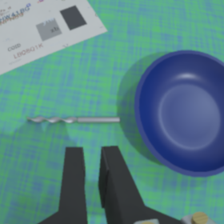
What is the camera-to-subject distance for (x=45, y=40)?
17.1 cm

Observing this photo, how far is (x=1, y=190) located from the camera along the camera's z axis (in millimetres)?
133

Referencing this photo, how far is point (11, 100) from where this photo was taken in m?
0.154

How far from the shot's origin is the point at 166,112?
15.3 centimetres

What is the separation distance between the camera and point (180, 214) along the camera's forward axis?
0.443 feet

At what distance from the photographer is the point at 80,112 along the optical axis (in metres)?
0.154

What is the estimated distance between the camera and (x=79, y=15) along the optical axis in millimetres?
181

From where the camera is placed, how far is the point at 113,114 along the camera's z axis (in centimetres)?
15.5
